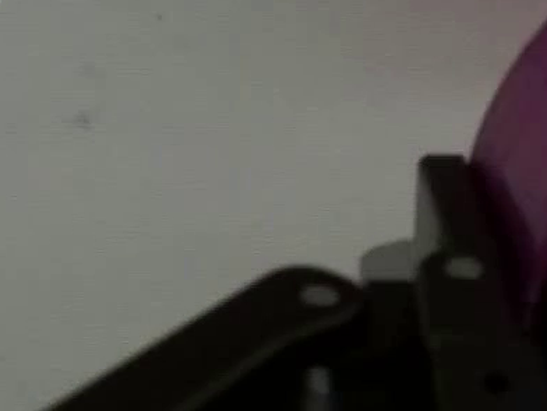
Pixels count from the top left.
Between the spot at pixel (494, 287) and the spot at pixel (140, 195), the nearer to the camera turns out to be the spot at pixel (494, 287).
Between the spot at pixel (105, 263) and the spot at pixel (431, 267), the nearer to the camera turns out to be the spot at pixel (431, 267).
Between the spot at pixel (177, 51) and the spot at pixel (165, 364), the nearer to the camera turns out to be the spot at pixel (165, 364).
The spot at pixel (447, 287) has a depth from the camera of 123 millimetres.
